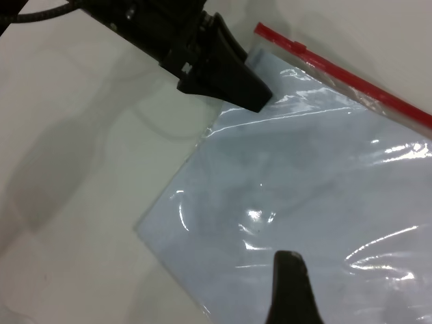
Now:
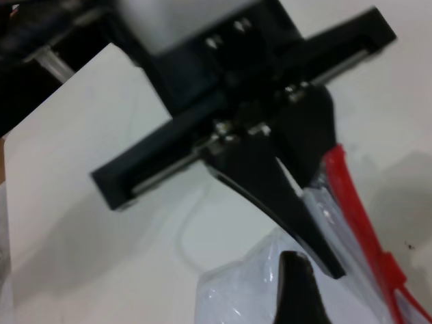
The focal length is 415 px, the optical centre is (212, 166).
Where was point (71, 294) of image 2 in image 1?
[49, 256]
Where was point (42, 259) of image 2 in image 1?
[10, 236]
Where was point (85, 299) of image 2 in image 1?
[63, 256]
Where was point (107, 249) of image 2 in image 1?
[72, 212]
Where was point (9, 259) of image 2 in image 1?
out of view
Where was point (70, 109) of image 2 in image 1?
out of view
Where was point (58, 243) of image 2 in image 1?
[22, 219]
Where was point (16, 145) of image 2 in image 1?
out of view
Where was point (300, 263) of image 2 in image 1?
on the gripper
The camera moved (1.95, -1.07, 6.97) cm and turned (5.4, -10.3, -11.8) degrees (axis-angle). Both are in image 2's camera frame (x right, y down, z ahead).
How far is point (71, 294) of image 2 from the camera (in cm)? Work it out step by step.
Same point in image 1: (49, 256)
Lens distortion: small
Corrected for the turn = (49, 256) rotated by (-5.4, 10.3, 11.8) degrees = (109, 265)
Parallax in x = 109 - 71 = 38 px
Pixels from centre = 109 - 212 = -103 px
Depth = (focal length * move right - pixels from centre * move ahead) / parallax = (415 * 1.95 - (-103) * 6.97) / 38 = (809.25 - (-717.91)) / 38 = 1527.16 / 38 = 40.2 cm
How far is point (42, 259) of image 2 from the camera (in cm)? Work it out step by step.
Same point in image 1: (10, 236)
Lens distortion: small
Corrected for the turn = (10, 236) rotated by (-5.4, 10.3, 11.8) degrees = (80, 237)
Parallax in x = 80 - 42 = 38 px
Pixels from centre = 80 - 212 = -132 px
Depth = (focal length * move right - pixels from centre * move ahead) / parallax = (415 * 1.95 - (-132) * 6.97) / 38 = (809.25 - (-920.04)) / 38 = 1729.29 / 38 = 45.5 cm
